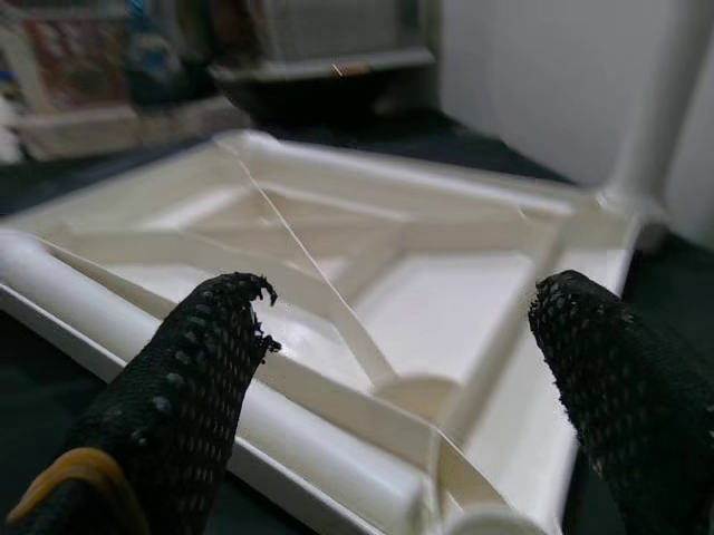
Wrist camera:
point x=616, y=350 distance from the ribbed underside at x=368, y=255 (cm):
26.5
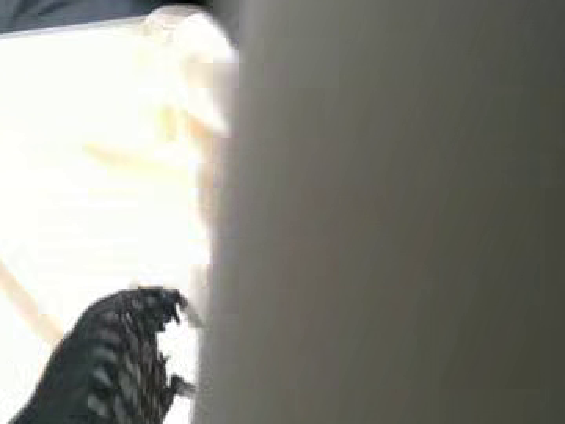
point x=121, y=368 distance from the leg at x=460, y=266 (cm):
4.0
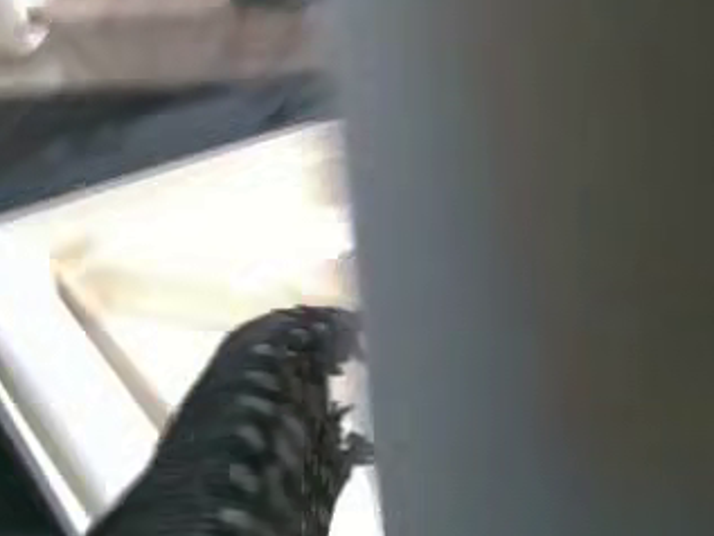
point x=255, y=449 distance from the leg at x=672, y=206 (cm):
3.8
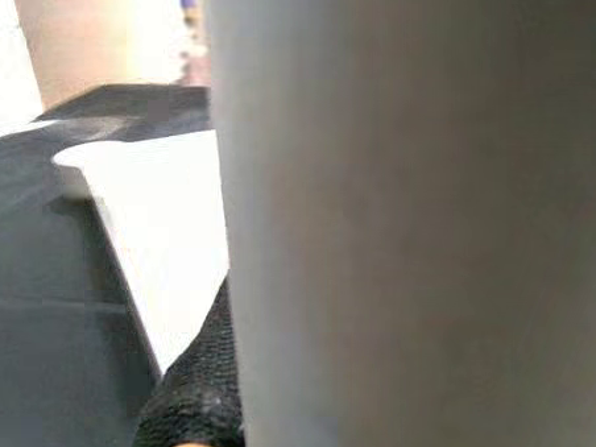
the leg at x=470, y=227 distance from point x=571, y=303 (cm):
1.2
